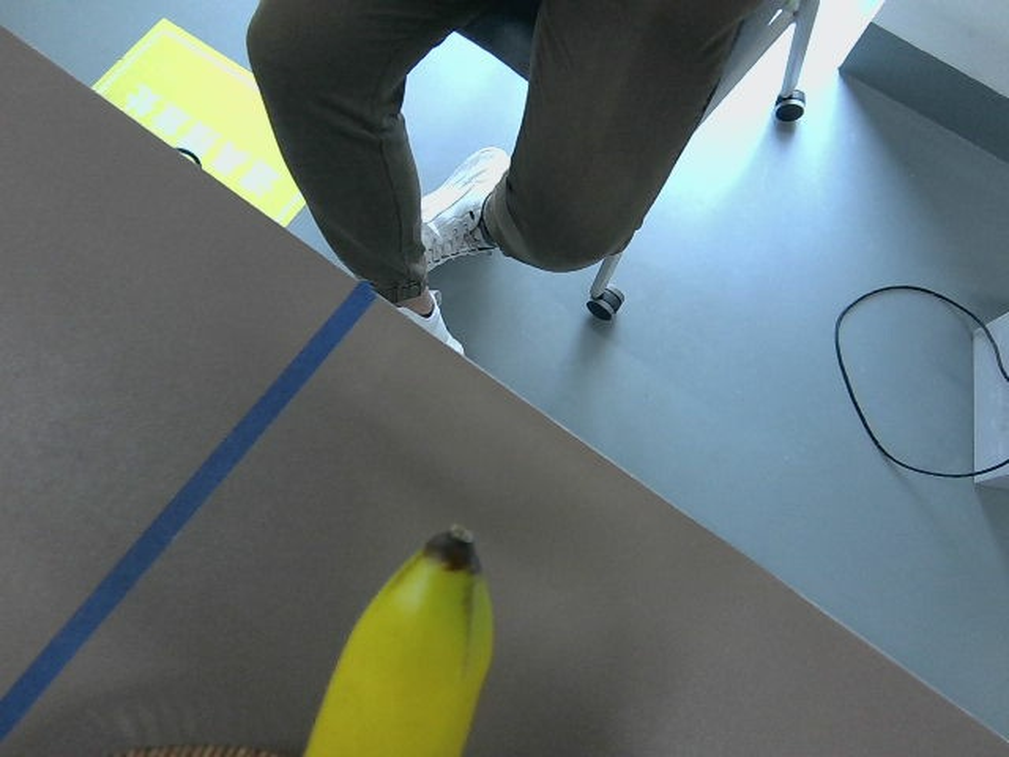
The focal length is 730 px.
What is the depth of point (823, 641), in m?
0.269
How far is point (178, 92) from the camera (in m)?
1.286
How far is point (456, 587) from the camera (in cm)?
17.2
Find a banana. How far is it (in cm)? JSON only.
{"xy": [401, 697], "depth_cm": 18.1}
